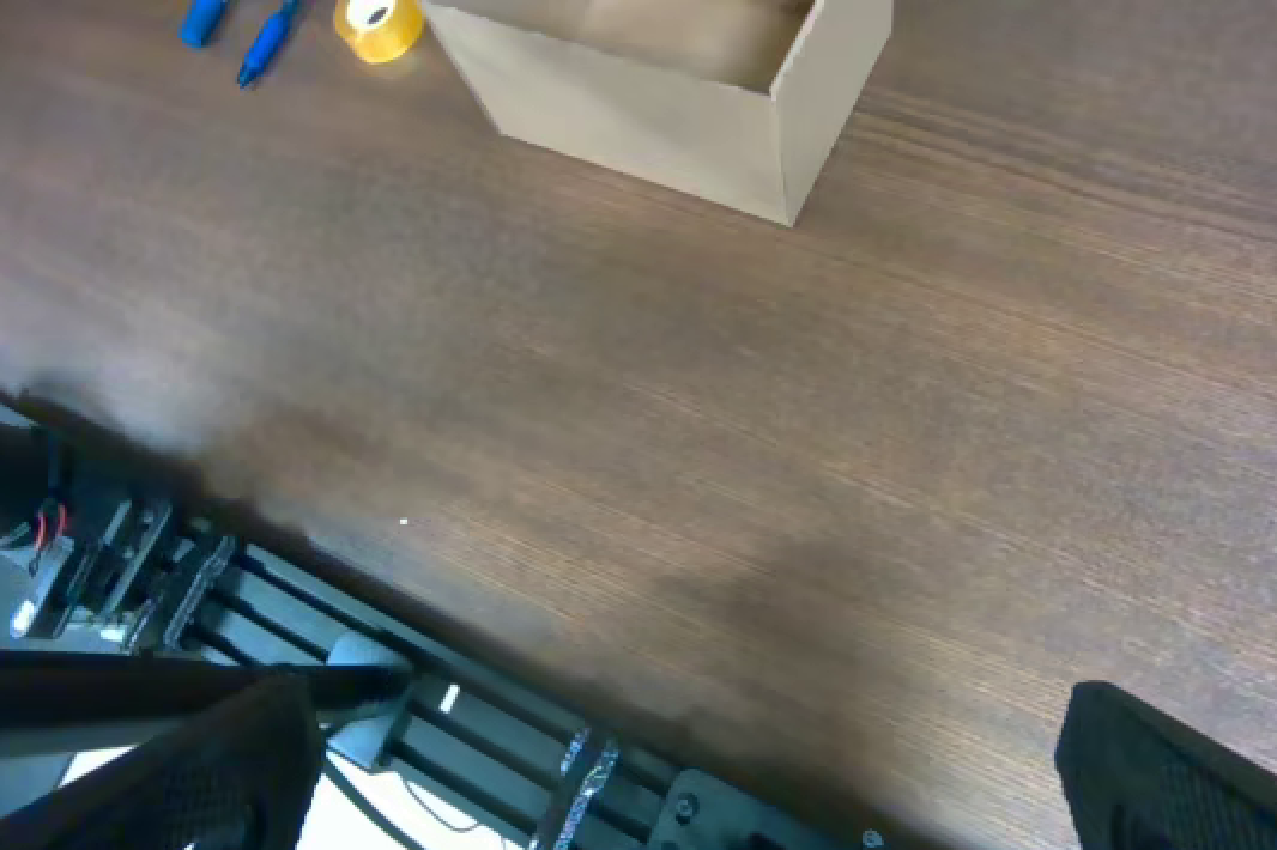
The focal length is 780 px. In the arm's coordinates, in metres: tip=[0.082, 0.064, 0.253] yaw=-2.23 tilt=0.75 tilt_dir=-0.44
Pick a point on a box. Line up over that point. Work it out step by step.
Box: at (686, 92)
Where the gripper would land: (811, 679)
Offset right in the picture ≈ -0.040 m
Offset up in the picture ≈ 0.245 m
Picture right, in the arm's axes = (cos(yaw), sin(yaw)) = (cos(-2.23), sin(-2.23)) = (-0.612, -0.790)
Picture up, in the arm's axes = (-sin(yaw), cos(yaw)) = (0.790, -0.612)
Move = offset right · picture right + offset up · picture up = -0.040 · (-0.612, -0.790) + 0.245 · (0.790, -0.612) = (0.218, -0.118) m
Goal = tip + move = (0.082, 0.064) + (0.218, -0.118) = (0.300, -0.054) m
Length of the move = √(0.218² + (-0.118)²) = 0.248 m
Lined up already (within 0.02 m)? 0.248 ≥ 0.02, so no
